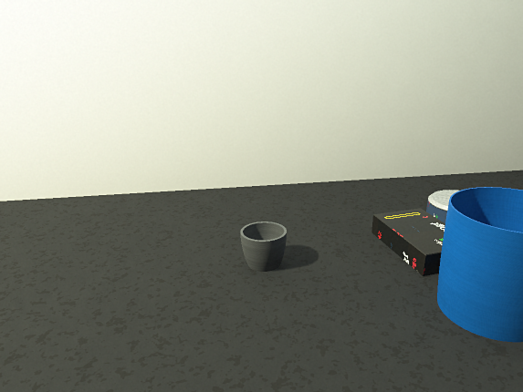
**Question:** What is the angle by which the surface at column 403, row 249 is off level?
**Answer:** 90°

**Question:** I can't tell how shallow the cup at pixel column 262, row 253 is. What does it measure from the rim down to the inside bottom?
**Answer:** 4.0 centimetres

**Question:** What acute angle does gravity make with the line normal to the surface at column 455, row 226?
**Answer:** 90°

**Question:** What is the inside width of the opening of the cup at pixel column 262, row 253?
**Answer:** 4.7 centimetres

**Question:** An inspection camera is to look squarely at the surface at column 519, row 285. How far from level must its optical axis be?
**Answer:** 1°

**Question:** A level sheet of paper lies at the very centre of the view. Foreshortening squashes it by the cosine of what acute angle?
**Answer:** 69°

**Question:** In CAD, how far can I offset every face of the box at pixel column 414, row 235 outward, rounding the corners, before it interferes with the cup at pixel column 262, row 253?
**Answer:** 13.6 centimetres

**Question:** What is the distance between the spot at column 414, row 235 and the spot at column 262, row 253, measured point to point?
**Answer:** 18.7 centimetres

